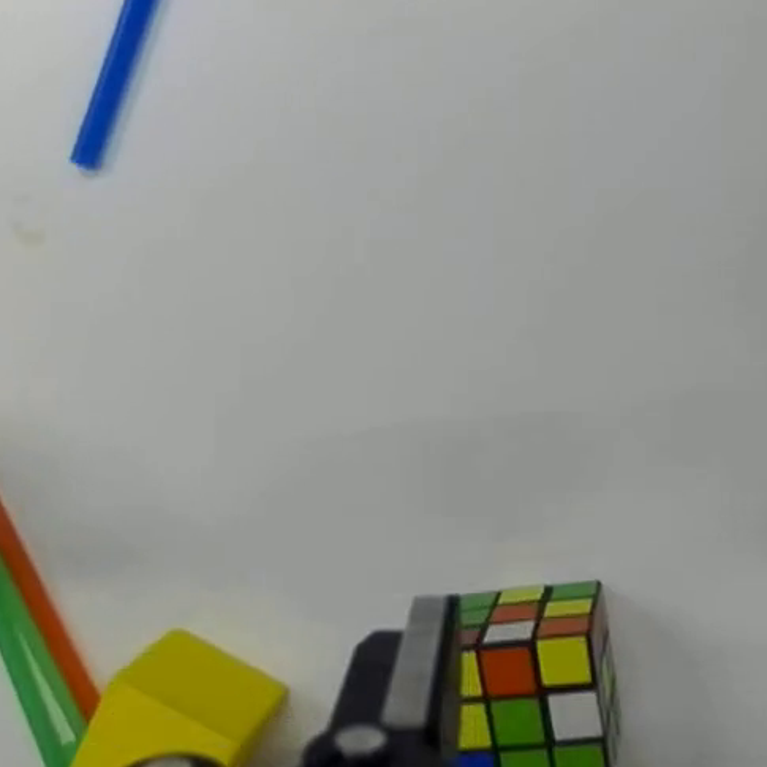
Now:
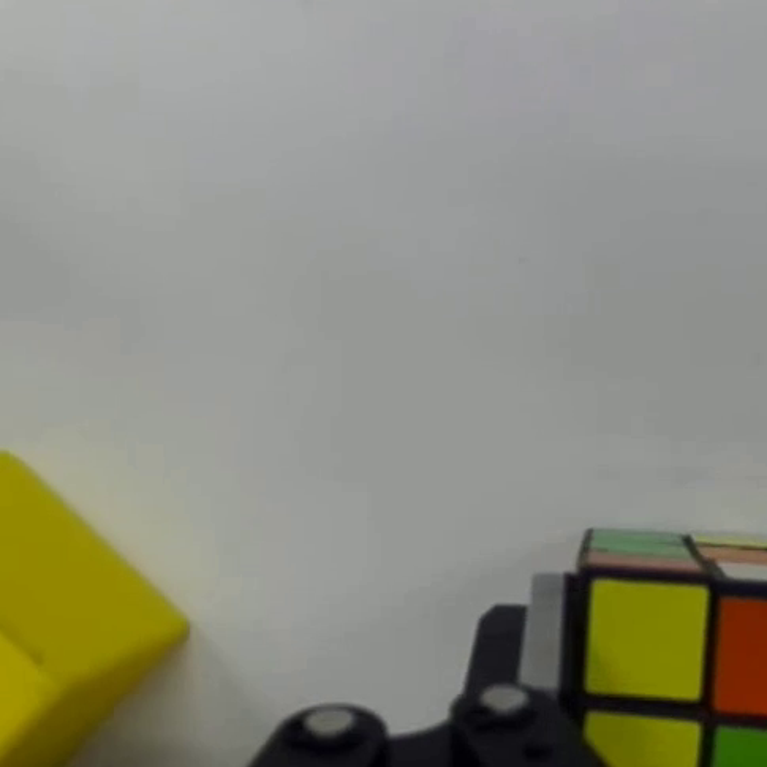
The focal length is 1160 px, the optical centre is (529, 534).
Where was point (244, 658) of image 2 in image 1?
[331, 704]
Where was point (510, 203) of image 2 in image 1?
[393, 450]
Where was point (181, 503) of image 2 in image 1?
[276, 636]
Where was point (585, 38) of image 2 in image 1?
[405, 360]
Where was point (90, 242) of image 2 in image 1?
[193, 521]
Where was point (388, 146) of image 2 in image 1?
[324, 437]
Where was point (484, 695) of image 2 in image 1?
on the gripper
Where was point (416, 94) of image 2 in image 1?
[330, 408]
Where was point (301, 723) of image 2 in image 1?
on the gripper
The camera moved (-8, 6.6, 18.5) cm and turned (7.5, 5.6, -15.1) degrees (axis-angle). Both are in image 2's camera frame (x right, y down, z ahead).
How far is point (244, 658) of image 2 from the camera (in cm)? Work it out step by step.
Same point in image 1: (331, 704)
Lens distortion: small
With the camera's turn undone = (331, 704) rotated by (-7.5, -5.6, 15.1) degrees = (146, 791)
Disparity in y = 791 - 658 = 133 px
Pixels from centre = 791 - 534 = 257 px
Depth = (focal length * move down - pixels from centre * move ahead) / disparity = (1160 * 6.6 - 257 * 18.5) / 133 = (7656 - 4754.5) / 133 = 2901.5 / 133 = 21.8 cm
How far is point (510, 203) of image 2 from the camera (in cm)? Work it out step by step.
Same point in image 1: (393, 450)
Lens distortion: small
With the camera's turn undone = (393, 450) rotated by (-7.5, -5.6, 15.1) degrees = (285, 552)
Disparity in y = 552 - 203 = 349 px
Pixels from centre = 552 - 534 = 18 px
Depth = (focal length * move down - pixels from centre * move ahead) / disparity = (1160 * 6.6 - 18 * 18.5) / 349 = (7656 - 333) / 349 = 7323 / 349 = 21.0 cm
